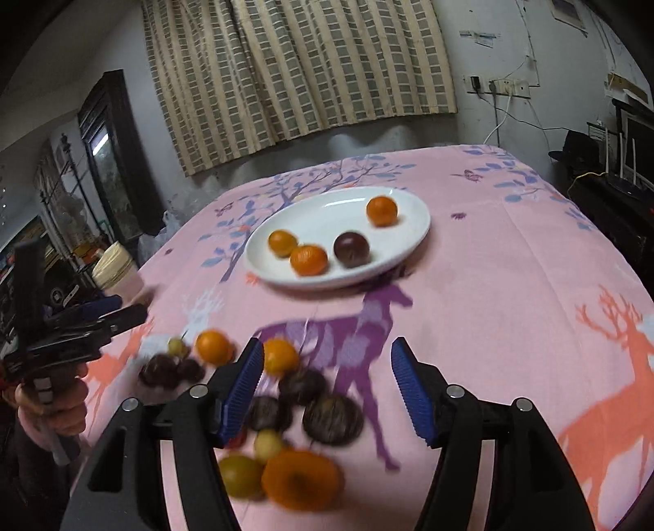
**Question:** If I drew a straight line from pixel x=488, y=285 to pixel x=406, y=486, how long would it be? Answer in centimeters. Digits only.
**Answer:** 19.3

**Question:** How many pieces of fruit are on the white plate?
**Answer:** Four pieces

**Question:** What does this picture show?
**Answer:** A gripper with blue-tipped fingers reaches over a table with a pink animal-print cloth, where small round fruits lie loose and on a white plate, with a patterned curtain on the wall behind and another hand-held gripper at the left.

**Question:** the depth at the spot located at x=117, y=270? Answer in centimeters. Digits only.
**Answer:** 30.6

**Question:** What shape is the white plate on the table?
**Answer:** The white plate is oval.

